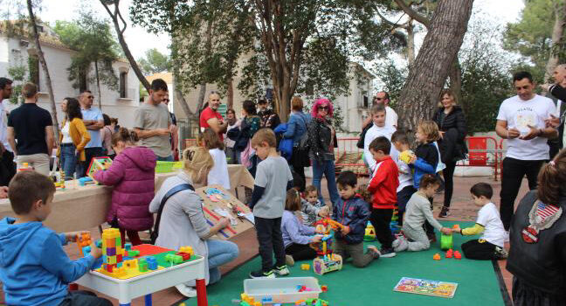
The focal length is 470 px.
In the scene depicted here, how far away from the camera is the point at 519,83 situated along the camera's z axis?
531 cm

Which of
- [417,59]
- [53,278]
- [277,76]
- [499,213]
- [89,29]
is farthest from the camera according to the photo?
[89,29]

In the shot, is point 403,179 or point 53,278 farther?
point 403,179

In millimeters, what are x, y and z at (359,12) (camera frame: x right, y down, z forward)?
(2390, -4385, 14664)

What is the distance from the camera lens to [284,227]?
528 centimetres

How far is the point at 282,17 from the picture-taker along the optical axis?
13516mm

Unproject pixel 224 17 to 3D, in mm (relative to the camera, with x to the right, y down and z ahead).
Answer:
(-1815, -4180, 14430)

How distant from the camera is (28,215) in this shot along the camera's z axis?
260 cm

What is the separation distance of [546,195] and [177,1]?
12.9 metres

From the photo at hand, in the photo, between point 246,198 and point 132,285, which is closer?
point 132,285

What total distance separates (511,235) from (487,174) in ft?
39.5

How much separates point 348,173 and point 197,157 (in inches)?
67.5

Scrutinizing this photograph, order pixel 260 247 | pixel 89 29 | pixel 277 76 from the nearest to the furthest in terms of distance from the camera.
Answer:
pixel 260 247 < pixel 277 76 < pixel 89 29

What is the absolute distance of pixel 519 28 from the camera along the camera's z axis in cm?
3127

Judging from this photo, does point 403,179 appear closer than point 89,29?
Yes

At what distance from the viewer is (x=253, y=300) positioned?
3840mm

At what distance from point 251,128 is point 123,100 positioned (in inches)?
1217

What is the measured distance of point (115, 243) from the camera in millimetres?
2812

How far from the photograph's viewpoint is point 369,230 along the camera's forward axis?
6.20m

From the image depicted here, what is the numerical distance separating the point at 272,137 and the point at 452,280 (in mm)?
2202

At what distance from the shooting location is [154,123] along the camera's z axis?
19.0 ft

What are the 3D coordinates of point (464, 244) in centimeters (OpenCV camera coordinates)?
(208, 105, 538)

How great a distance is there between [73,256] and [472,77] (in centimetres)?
1812
